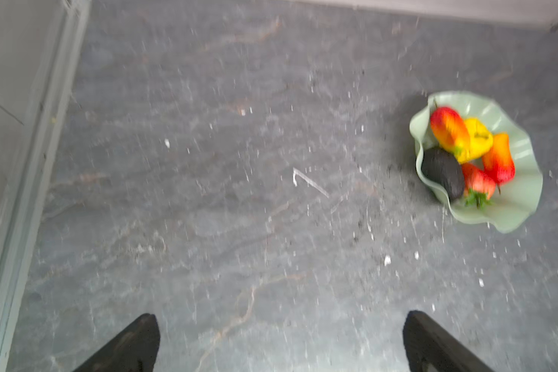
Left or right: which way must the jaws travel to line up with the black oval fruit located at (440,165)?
right
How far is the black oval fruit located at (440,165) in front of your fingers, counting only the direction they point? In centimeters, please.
31.9
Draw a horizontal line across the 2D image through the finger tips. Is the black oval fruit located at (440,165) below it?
no
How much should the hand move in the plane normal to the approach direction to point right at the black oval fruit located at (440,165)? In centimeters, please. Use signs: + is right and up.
[25.6, -6.7]
